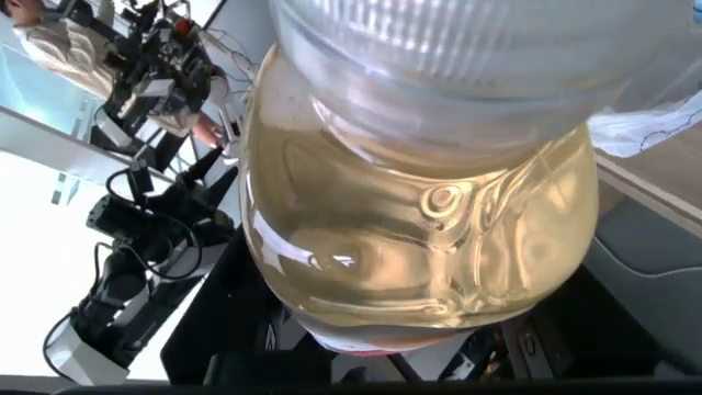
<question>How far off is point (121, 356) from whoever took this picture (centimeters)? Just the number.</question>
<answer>51.2</answer>
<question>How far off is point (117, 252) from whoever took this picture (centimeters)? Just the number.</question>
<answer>47.9</answer>
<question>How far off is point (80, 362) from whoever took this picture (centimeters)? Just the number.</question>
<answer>47.2</answer>
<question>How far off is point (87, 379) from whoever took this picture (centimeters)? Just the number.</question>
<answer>47.6</answer>
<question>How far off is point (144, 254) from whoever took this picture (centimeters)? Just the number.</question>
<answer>48.0</answer>
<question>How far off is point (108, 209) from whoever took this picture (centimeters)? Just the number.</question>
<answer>45.2</answer>
